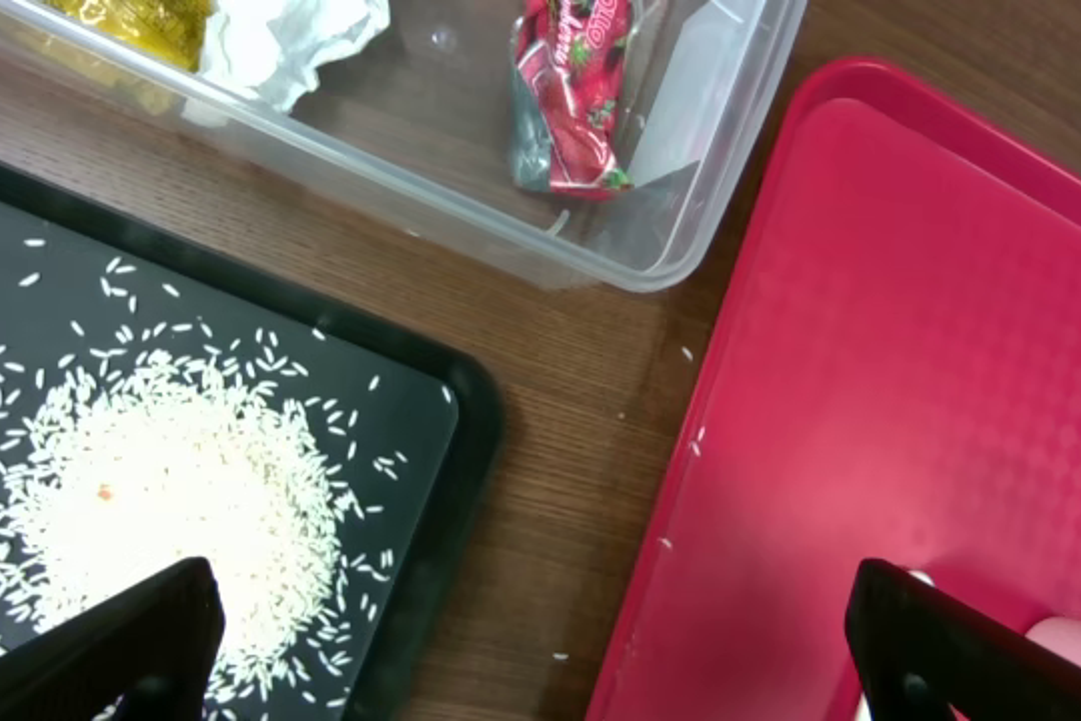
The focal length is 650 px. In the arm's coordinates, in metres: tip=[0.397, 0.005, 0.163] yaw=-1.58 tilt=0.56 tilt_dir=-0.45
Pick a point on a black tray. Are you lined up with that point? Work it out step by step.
Black tray: pixel (439, 409)
Where the gripper would land: (426, 463)
Error right in the picture ~ 0.005 m
Error up in the picture ~ 0.021 m
Picture right, in the arm's axes = (cos(yaw), sin(yaw)) = (cos(-1.58), sin(-1.58)) = (-0.009, -1.000)
Picture up, in the arm's axes = (-sin(yaw), cos(yaw)) = (1.000, -0.009)
Move = error right * picture right + error up * picture up = 0.005 * (-0.009, -1.000) + 0.021 * (1.000, -0.009) = (0.021, -0.005) m
New position = tip + move = (0.397, 0.005) + (0.021, -0.005) = (0.418, 0.000) m
Length of the move = sqrt(0.021**2 + (-0.005)**2) = 0.022 m
Lined up (within 0.02 m)? 0.022 >= 0.02, so no
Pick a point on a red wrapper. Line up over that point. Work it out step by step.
Red wrapper: pixel (575, 31)
Where the gripper would land: (426, 463)
Error right in the picture ~ 0.050 m
Error up in the picture ~ 0.168 m
Picture right, in the arm's axes = (cos(yaw), sin(yaw)) = (cos(-1.58), sin(-1.58)) = (-0.009, -1.000)
Picture up, in the arm's axes = (-sin(yaw), cos(yaw)) = (1.000, -0.009)
Move = error right * picture right + error up * picture up = 0.050 * (-0.009, -1.000) + 0.168 * (1.000, -0.009) = (0.168, -0.052) m
New position = tip + move = (0.397, 0.005) + (0.168, -0.052) = (0.565, -0.047) m
Length of the move = sqrt(0.168**2 + (-0.052)**2) = 0.176 m
Lined up already (within 0.02 m)? 0.176 >= 0.02, so no
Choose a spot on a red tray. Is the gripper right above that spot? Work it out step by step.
Red tray: pixel (931, 429)
Where the gripper would land: (426, 463)
Error right in the picture ~ 0.252 m
Error up in the picture ~ 0.012 m
Picture right, in the arm's axes = (cos(yaw), sin(yaw)) = (cos(-1.58), sin(-1.58)) = (-0.009, -1.000)
Picture up, in the arm's axes = (-sin(yaw), cos(yaw)) = (1.000, -0.009)
Move = error right * picture right + error up * picture up = 0.252 * (-0.009, -1.000) + 0.012 * (1.000, -0.009) = (0.010, -0.252) m
New position = tip + move = (0.397, 0.005) + (0.010, -0.252) = (0.407, -0.247) m
Length of the move = sqrt(0.010**2 + (-0.252)**2) = 0.252 m
Lined up (within 0.02 m)? 0.252 >= 0.02, so no
